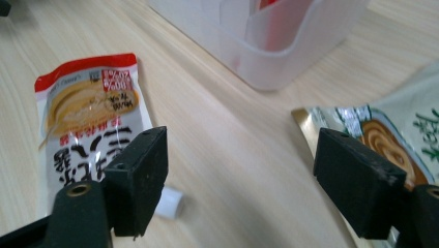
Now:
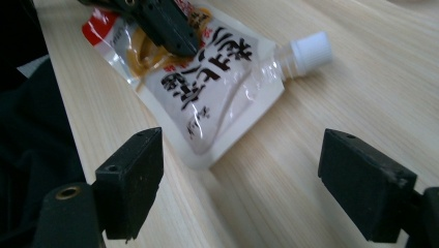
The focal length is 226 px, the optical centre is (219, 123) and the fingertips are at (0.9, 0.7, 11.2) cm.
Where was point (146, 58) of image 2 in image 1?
[57, 117]
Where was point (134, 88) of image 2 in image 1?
[39, 143]
